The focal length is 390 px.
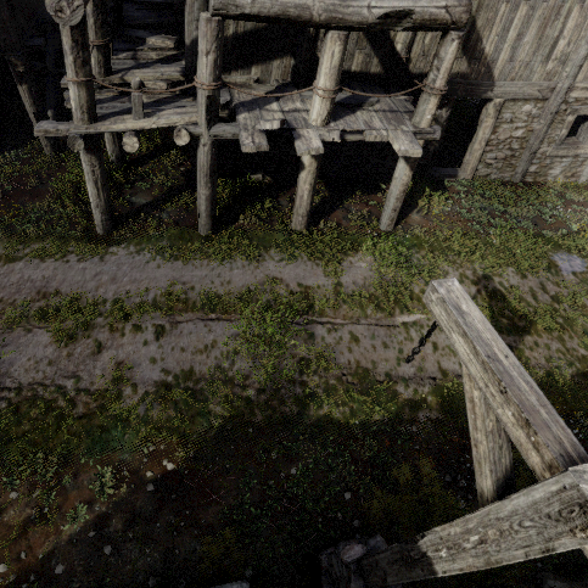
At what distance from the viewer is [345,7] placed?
655 cm

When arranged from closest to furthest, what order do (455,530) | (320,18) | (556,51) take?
(455,530) < (320,18) < (556,51)

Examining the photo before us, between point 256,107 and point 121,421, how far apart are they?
6666mm

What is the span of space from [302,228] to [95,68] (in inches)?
238

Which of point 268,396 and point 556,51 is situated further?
point 556,51

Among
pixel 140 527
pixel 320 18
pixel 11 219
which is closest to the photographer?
pixel 140 527

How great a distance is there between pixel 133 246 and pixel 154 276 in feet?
3.74

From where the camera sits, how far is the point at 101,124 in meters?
7.18

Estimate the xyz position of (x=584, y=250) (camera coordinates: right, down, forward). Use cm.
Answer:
(771, -118, 1077)

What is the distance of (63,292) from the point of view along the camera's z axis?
7591mm

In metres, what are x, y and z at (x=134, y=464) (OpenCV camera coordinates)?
(-2.51, 2.66, 6.04)

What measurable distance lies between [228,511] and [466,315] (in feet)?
16.2

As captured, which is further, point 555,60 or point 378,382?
point 555,60

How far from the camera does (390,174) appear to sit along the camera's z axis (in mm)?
11739

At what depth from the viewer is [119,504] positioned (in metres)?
5.69

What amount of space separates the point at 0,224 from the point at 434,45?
36.5 feet

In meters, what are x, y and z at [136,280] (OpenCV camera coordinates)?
(-3.31, -0.29, 7.99)

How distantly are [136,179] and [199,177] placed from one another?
323 cm

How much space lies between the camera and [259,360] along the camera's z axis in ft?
23.5

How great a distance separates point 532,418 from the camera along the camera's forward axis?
2.12 m

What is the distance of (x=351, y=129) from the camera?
26.4 feet

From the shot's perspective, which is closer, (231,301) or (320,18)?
(320,18)

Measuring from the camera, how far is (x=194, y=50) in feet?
27.4
